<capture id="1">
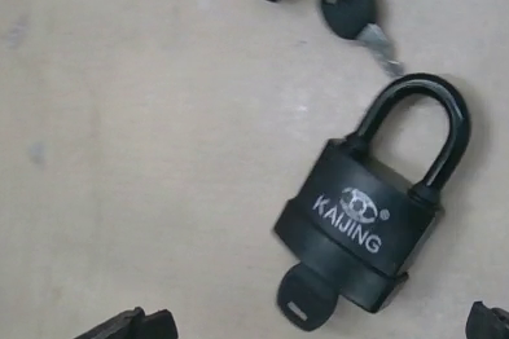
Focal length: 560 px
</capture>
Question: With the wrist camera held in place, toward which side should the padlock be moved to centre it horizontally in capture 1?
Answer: left

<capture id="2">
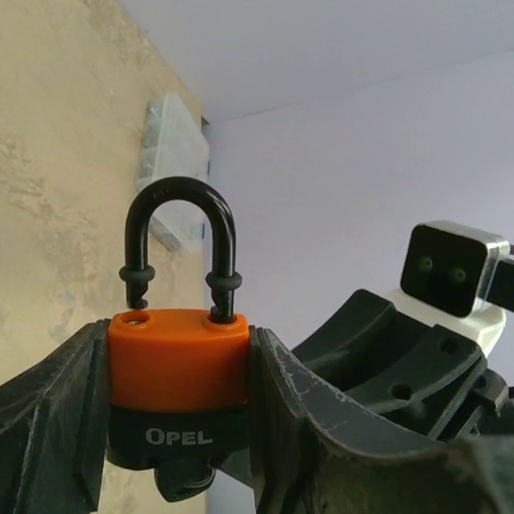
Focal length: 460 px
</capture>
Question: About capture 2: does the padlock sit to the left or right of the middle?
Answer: left

